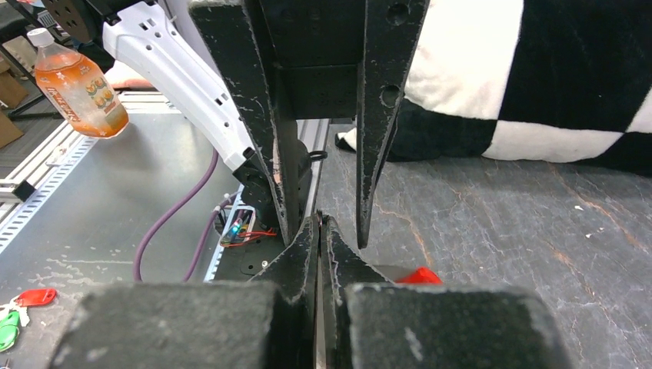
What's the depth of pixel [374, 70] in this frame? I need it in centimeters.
12.9 cm.
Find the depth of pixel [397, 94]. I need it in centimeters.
13.6 cm.
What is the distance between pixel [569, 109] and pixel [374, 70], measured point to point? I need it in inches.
15.5 in.
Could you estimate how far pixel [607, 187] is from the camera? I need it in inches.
19.2 in.
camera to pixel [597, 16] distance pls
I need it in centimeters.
36.1 cm.
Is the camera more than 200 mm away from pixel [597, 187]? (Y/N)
Y.
